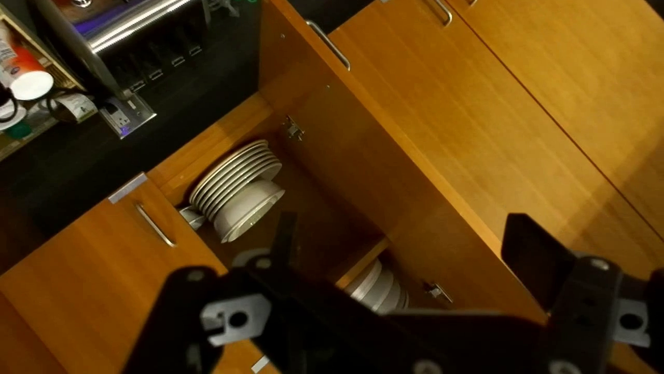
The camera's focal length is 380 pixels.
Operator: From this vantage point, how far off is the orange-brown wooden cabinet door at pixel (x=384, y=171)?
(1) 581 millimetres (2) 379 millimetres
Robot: 1
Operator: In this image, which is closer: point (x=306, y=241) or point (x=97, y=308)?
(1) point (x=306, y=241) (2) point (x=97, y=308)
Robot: 2
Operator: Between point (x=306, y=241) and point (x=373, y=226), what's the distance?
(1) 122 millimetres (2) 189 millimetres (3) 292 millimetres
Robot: 2
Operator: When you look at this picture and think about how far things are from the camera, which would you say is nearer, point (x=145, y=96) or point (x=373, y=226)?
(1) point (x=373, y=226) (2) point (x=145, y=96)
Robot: 1
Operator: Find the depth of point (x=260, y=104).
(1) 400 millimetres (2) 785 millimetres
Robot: 2
